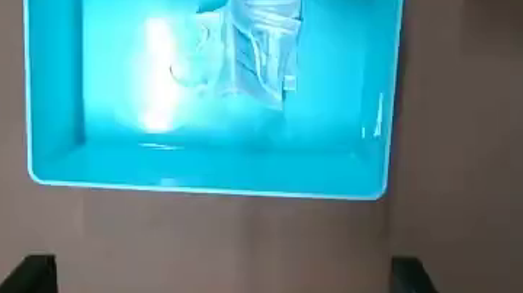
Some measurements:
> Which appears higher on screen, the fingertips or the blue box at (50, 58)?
the blue box at (50, 58)
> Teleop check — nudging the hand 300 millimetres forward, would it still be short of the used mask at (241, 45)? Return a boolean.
true
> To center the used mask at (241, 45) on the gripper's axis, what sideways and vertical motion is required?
left: 0.013 metres and up: 0.037 metres
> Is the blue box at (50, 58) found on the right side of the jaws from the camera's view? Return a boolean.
false
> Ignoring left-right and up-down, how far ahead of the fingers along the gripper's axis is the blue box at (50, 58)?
0.367 metres
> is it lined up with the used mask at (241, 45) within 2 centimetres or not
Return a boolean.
false
